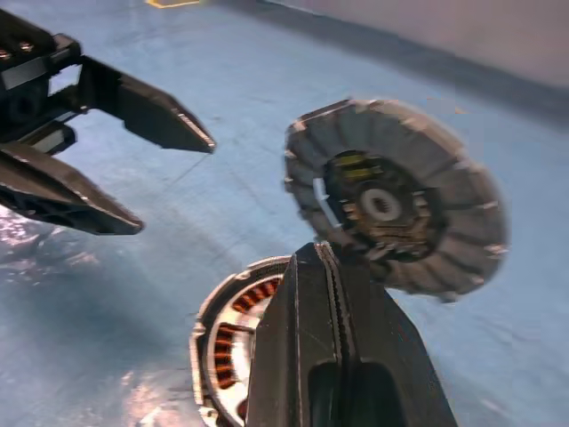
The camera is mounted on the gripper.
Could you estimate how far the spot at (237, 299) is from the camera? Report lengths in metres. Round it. 0.15 m
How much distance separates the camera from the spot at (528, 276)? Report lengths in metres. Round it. 0.22 m
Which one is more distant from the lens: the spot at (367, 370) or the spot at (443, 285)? the spot at (443, 285)
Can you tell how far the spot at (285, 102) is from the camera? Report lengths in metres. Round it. 0.37 m
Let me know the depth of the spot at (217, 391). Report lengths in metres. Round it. 0.13 m
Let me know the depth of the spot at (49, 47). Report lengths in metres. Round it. 0.14 m
